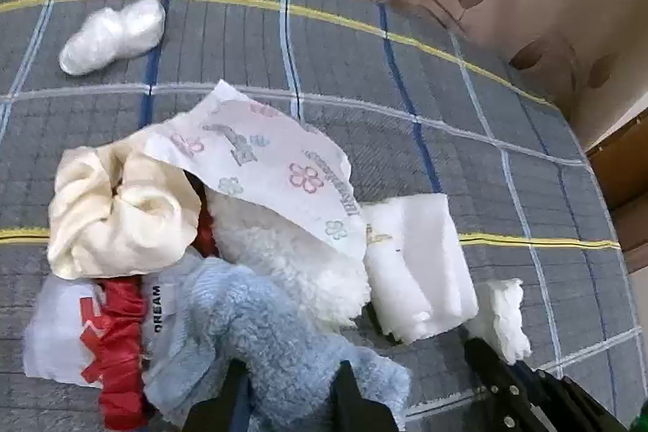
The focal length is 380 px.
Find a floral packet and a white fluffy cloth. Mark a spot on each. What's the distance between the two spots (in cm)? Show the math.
Floral packet: pixel (258, 152), depth ≈ 13.2 cm
White fluffy cloth: pixel (295, 263), depth ≈ 14.2 cm
Difference in the image plane ≈ 4.3 cm
Depth difference = 14.2 - 13.2 = 1.0 cm
Total distance = sqrt(difference in the image plane^2 + depth difference^2) = sqrt(4.3^2 + 1.0^2) = 4.4 cm
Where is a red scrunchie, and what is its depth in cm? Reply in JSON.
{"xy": [120, 355], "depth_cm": 14.4}
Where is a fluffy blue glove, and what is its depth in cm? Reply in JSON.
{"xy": [270, 325], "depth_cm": 12.4}
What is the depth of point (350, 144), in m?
0.249
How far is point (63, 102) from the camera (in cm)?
19.6
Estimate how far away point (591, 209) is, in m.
0.339
